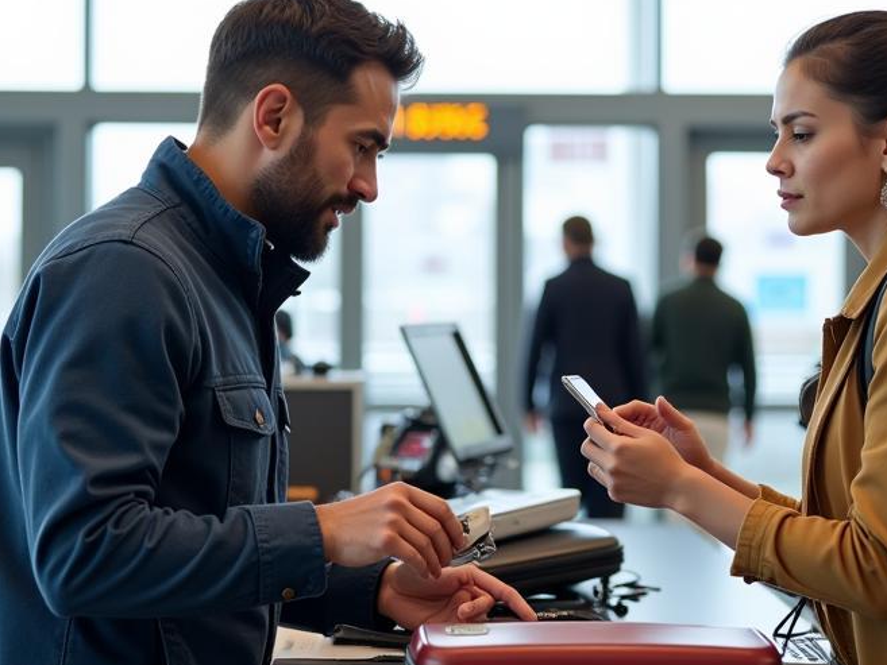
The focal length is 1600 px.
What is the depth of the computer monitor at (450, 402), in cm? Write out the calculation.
Endpoints: (419, 324), (483, 460)
True size ≈ 37.2 cm
Size in pixels = √((483 − 419)² + (460 − 324)²) = 150 px
Depth = focal length × true size / size in pixels = 1600 × 37.2 / 150 = 396.8 cm
